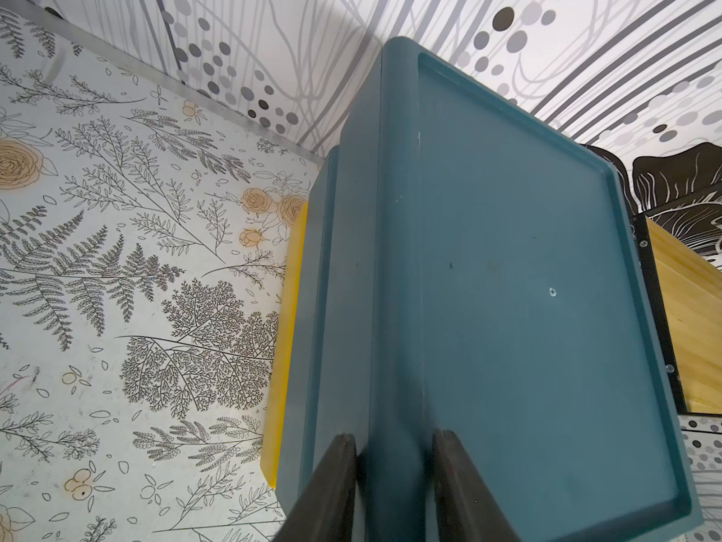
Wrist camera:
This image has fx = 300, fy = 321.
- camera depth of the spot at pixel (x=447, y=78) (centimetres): 15.0
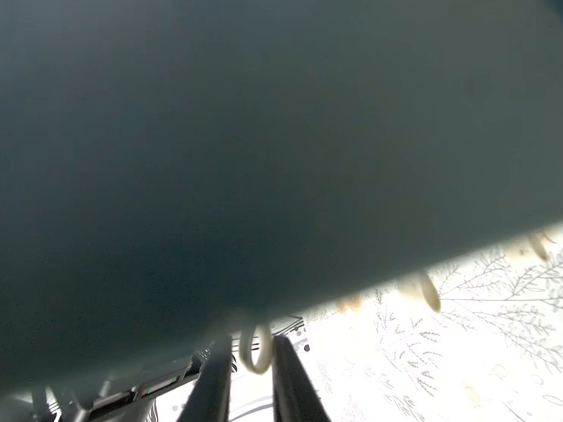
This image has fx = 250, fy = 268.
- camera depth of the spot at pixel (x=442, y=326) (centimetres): 25.7
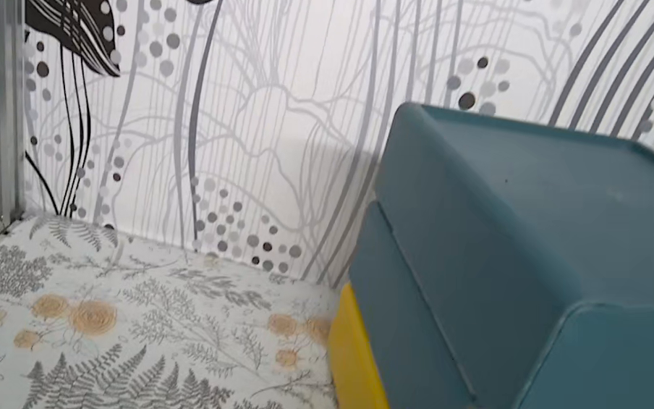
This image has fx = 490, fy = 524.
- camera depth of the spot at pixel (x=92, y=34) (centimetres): 45.1
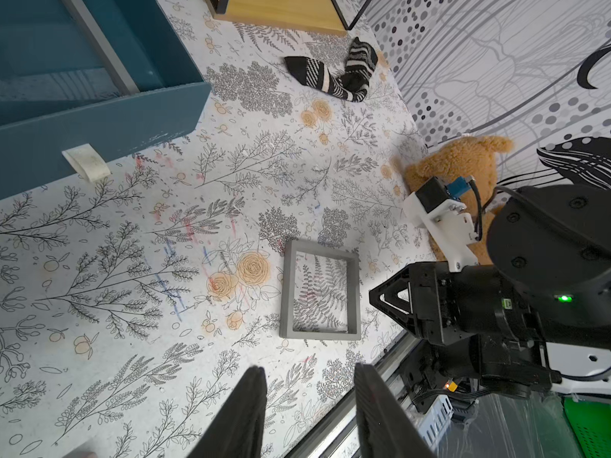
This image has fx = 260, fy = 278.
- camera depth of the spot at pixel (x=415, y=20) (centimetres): 62.7
